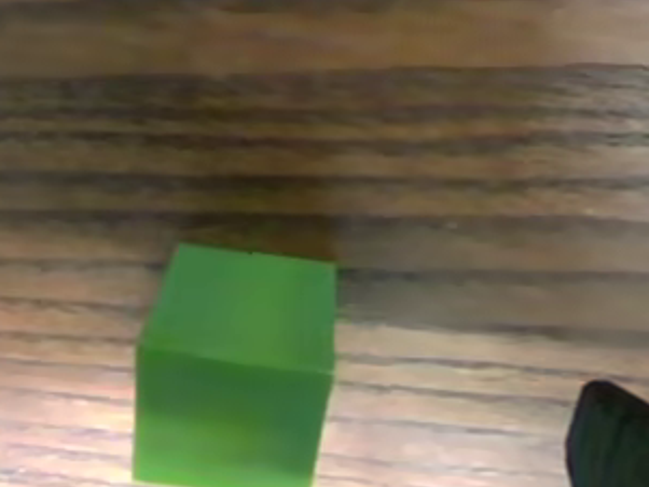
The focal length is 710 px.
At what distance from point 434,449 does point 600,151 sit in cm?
6.1

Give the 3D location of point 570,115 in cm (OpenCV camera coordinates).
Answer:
(3.4, -1.8, 10.1)

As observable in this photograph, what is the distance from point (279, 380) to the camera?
3.65 inches

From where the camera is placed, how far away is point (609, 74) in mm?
98

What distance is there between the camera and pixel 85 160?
10.5 centimetres

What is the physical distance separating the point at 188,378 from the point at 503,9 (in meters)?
0.06

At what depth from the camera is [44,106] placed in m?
0.10

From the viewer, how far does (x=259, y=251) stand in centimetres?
11.2

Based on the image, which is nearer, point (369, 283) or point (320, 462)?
point (369, 283)

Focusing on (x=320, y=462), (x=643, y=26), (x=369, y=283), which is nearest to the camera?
(x=643, y=26)

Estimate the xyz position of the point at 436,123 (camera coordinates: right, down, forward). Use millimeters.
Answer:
(16, -17, 102)

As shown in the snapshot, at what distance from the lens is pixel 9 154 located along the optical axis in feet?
0.34

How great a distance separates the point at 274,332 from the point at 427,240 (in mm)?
29

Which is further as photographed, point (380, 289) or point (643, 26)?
point (380, 289)

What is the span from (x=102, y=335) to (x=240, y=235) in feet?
0.11

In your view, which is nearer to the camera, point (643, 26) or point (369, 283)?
point (643, 26)

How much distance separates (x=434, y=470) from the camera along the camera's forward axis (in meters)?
0.14

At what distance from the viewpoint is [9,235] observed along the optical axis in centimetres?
11.2

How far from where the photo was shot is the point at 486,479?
0.448 feet

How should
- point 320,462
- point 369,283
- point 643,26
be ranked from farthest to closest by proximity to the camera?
point 320,462
point 369,283
point 643,26

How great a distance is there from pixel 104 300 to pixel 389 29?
6.4cm

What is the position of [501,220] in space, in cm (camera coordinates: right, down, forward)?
(2.6, -0.4, 10.9)

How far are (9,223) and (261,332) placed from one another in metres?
0.05
